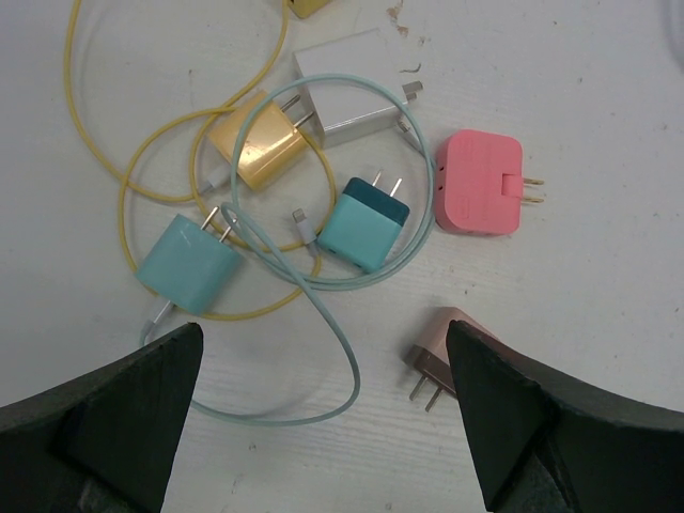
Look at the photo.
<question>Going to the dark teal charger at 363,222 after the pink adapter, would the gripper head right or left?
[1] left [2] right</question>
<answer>1</answer>
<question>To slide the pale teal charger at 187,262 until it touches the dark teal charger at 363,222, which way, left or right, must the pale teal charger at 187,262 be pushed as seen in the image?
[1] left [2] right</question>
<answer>2</answer>
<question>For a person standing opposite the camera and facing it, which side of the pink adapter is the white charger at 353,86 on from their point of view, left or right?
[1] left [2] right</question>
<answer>2</answer>
